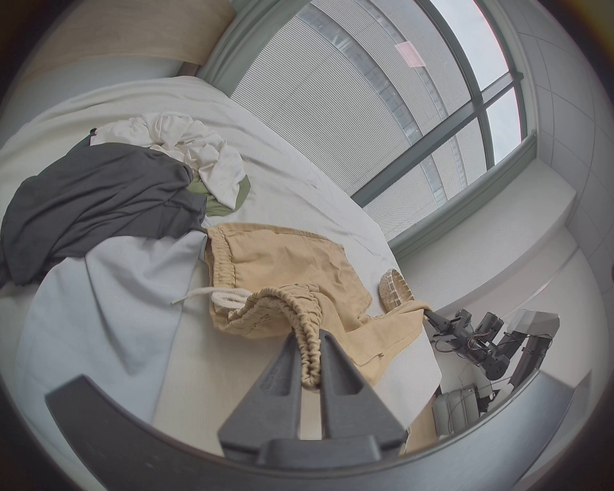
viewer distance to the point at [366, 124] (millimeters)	1055
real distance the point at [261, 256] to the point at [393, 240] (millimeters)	1888
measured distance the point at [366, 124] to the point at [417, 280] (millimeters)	1776
